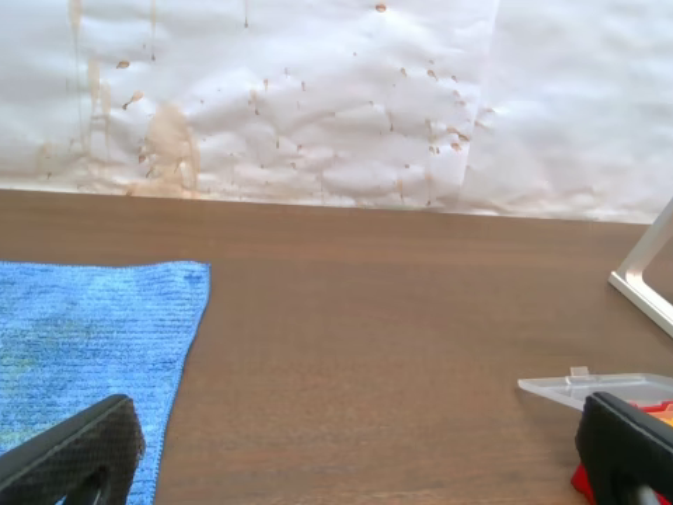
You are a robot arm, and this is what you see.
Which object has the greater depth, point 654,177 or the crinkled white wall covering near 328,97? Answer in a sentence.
Comparing point 654,177 with the crinkled white wall covering near 328,97, the object at greater depth is point 654,177.
